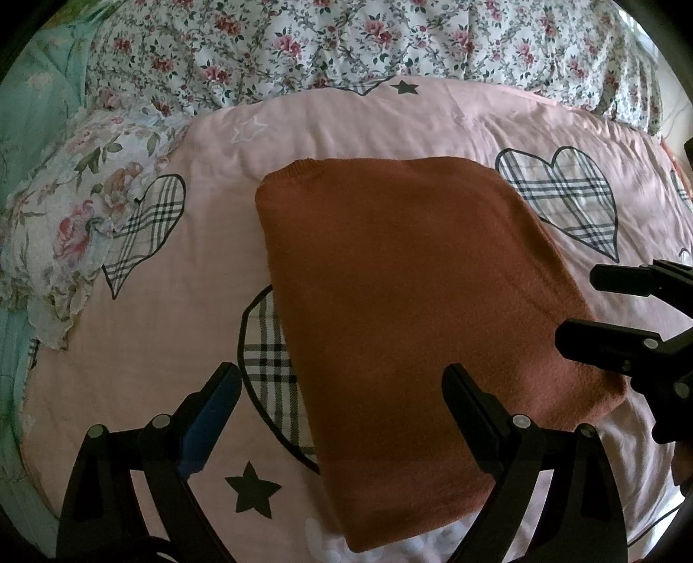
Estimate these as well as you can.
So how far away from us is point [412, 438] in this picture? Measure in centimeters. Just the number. 12.9
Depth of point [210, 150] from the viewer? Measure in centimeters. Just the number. 31.1
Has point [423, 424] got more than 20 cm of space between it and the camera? no
